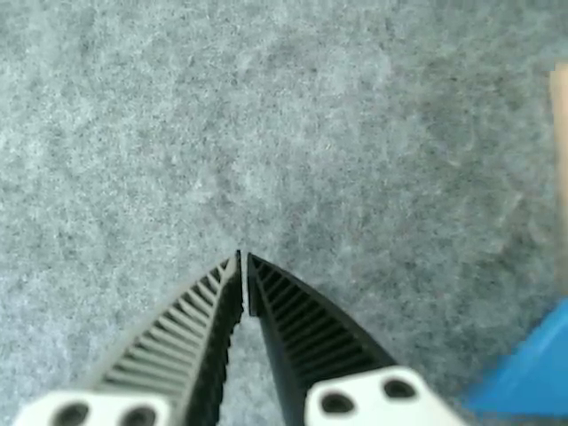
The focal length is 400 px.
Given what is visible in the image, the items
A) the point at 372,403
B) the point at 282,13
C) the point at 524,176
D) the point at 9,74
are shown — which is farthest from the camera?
the point at 9,74

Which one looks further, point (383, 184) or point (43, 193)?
point (43, 193)

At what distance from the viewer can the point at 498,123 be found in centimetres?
13.8

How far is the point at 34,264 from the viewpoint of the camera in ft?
0.577

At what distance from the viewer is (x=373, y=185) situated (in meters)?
0.146

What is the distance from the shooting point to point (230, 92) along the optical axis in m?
0.160

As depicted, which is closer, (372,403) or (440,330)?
(372,403)

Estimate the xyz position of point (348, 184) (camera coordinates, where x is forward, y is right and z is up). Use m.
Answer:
(0.148, 0.024, 0.011)

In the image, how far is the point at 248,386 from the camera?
152 mm

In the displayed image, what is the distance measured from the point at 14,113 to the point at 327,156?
144 millimetres

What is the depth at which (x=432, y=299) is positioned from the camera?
0.140 meters

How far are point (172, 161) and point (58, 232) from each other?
0.061 meters

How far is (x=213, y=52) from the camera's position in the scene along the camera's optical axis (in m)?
0.162

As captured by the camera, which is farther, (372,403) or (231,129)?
(231,129)

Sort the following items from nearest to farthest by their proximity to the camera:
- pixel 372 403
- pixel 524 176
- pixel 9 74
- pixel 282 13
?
pixel 372 403 < pixel 524 176 < pixel 282 13 < pixel 9 74

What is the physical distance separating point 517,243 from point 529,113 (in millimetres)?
44

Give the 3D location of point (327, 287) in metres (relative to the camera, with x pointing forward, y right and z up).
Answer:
(0.148, 0.017, -0.027)

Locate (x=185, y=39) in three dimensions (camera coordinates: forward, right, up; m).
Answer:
(0.165, -0.040, 0.072)

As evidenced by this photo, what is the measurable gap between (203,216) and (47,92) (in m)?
0.093

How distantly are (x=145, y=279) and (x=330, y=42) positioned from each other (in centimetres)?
11.9

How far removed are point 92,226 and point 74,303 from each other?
0.110ft

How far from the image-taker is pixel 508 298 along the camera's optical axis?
13.5cm

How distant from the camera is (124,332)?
0.534 feet
